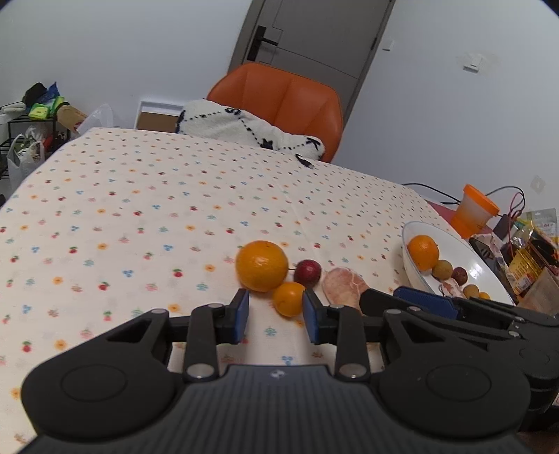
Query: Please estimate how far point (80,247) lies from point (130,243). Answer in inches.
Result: 1.7 in
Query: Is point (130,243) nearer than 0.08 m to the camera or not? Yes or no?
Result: no
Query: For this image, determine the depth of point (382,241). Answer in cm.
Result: 31.8 cm
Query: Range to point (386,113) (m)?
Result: 1.329 m
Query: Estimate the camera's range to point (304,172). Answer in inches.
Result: 16.6 in
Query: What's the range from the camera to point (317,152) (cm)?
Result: 78.4 cm
